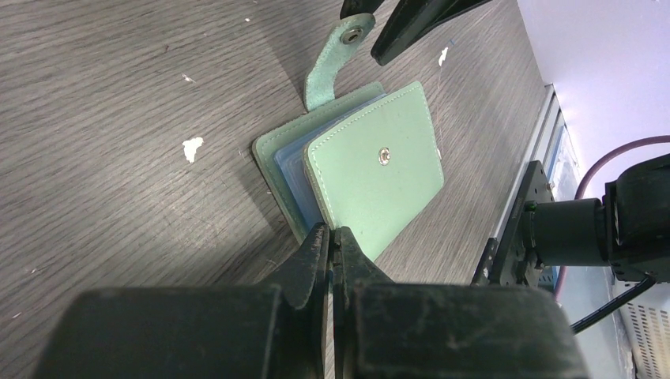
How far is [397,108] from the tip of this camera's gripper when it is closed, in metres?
0.074

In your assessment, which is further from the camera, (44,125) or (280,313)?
(44,125)

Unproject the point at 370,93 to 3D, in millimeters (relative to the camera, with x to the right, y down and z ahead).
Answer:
(21, -58, 202)

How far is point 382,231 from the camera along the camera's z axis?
0.169 meters

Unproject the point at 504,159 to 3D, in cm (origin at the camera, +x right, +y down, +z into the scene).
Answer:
(17.3, -3.3, 34.7)

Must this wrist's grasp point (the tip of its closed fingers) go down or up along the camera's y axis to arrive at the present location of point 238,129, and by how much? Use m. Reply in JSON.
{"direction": "up", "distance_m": 0.044}

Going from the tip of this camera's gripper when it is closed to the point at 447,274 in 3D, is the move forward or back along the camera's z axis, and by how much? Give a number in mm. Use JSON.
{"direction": "forward", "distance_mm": 92}

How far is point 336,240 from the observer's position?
4.88 inches

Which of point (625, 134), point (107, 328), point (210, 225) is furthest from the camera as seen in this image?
point (625, 134)

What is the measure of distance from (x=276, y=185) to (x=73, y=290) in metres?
0.079

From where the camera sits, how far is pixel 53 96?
101 millimetres

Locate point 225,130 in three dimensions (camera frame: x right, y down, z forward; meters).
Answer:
(-0.044, -0.025, 0.139)

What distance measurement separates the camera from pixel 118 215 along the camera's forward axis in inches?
4.27

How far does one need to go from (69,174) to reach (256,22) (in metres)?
0.101

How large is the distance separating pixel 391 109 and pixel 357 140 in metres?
0.032

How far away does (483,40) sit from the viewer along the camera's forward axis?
1.164 feet

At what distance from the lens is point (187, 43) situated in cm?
13.2

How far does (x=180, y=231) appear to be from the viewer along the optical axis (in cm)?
12.1

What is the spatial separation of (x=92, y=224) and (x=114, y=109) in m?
0.038

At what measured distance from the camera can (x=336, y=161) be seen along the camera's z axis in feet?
0.464

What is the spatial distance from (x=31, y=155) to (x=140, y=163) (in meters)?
0.028

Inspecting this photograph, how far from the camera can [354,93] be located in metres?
0.193

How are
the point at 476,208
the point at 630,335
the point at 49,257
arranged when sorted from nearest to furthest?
the point at 49,257
the point at 476,208
the point at 630,335

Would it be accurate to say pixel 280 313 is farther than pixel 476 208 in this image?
No

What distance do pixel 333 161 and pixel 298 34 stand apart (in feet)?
0.255

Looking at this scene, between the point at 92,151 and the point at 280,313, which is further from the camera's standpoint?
the point at 92,151

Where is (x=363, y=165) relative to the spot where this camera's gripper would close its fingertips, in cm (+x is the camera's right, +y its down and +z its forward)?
(1.5, -3.0, 0.6)
